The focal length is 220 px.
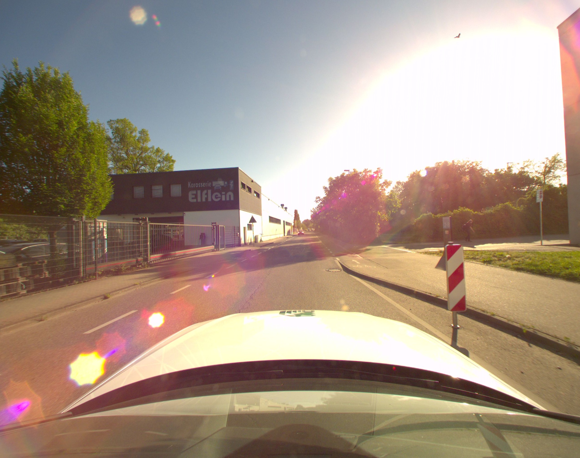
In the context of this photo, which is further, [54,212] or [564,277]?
[54,212]

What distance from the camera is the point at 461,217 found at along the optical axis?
20287 millimetres

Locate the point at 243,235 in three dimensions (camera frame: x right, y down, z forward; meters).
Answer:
(-5.50, 0.86, 23.70)

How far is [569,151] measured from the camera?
11.1m

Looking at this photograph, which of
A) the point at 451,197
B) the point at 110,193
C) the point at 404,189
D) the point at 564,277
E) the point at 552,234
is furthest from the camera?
the point at 404,189

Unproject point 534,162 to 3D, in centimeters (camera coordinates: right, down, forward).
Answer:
(5154, -1378, 4653)

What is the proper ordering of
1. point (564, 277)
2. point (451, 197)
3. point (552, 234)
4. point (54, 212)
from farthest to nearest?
point (451, 197) → point (552, 234) → point (54, 212) → point (564, 277)

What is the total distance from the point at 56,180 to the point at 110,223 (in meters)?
2.19

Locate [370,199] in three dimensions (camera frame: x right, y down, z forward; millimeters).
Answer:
(7542, -2718, 21385)

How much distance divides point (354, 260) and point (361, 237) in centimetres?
1206

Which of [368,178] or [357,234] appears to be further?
[368,178]

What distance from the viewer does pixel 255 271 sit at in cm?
855

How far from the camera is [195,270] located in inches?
374

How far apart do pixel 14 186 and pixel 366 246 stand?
66.4ft

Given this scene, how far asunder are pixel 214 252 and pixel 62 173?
10.7 m

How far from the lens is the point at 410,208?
60299 mm

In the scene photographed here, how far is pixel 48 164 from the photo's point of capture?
6698mm

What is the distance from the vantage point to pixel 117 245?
8307mm

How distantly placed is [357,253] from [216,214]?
15350 millimetres

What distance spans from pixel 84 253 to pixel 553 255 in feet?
51.0

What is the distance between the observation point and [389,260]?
1027 cm

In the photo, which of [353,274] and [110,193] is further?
[110,193]

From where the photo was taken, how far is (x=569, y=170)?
1111cm
